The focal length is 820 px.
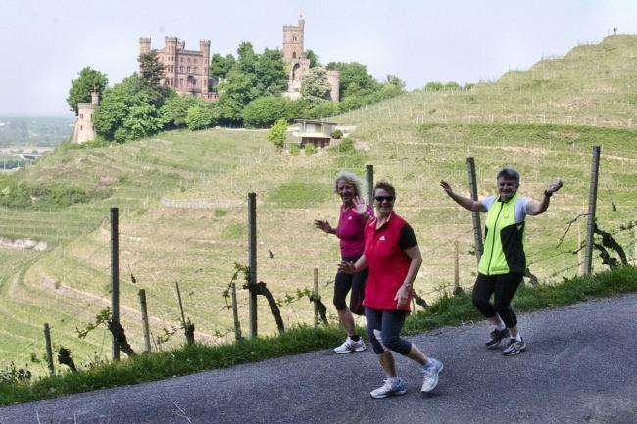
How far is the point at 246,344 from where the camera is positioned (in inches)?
299

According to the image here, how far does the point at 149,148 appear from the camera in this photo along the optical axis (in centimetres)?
7631

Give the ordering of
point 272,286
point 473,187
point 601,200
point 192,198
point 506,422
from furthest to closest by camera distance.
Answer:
point 192,198
point 601,200
point 272,286
point 473,187
point 506,422

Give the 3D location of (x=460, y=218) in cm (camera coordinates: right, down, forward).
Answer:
(622, 30, 3597)

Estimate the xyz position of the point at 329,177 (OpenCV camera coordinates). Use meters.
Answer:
(0.62, -1.88, 44.94)

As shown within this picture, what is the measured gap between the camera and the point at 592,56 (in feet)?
219

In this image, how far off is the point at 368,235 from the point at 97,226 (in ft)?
145

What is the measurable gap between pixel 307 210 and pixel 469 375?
3337 cm

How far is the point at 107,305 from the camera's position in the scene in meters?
31.5

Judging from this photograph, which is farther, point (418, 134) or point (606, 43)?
point (606, 43)

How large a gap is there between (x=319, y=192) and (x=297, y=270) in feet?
36.4

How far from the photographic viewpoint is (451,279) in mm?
27891

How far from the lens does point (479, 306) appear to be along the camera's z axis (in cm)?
687

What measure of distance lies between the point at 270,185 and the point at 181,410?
3963cm

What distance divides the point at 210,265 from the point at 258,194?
10.3 m

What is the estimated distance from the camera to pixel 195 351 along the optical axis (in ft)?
24.5

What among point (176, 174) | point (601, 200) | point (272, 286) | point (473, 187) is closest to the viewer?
point (473, 187)

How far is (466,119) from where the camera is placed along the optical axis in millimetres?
54094

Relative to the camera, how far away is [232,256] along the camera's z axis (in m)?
35.2

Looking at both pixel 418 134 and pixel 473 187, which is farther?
pixel 418 134

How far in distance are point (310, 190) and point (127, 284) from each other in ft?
41.3

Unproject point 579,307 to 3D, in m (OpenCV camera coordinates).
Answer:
(2.75, 1.01, 8.63)

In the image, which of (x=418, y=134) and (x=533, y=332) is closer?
(x=533, y=332)
